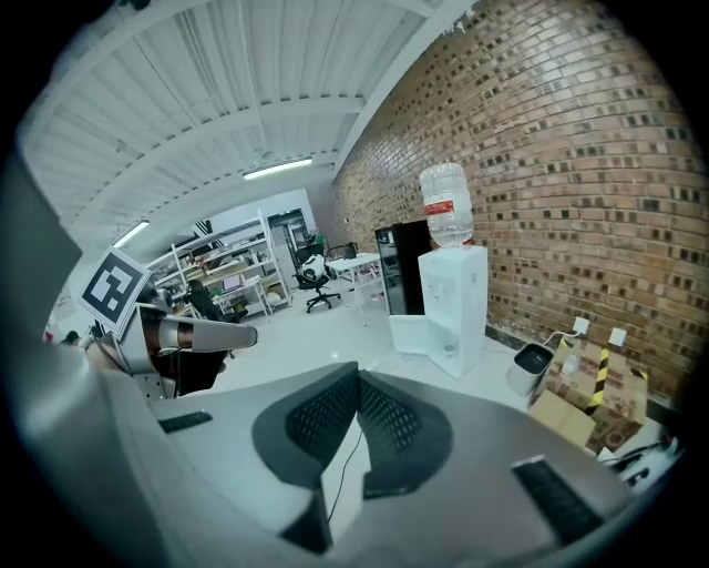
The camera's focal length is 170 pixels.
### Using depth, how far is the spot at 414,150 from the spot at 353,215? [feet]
~6.3 feet

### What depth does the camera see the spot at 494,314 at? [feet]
~3.5 feet

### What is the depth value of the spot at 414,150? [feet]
~4.0 feet

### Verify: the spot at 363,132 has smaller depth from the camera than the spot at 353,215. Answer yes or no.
yes

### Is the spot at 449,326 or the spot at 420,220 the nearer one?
the spot at 449,326

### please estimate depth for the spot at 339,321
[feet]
~6.9 feet

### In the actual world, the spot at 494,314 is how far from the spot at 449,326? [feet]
~2.0 feet

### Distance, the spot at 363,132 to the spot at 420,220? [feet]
~4.8 feet

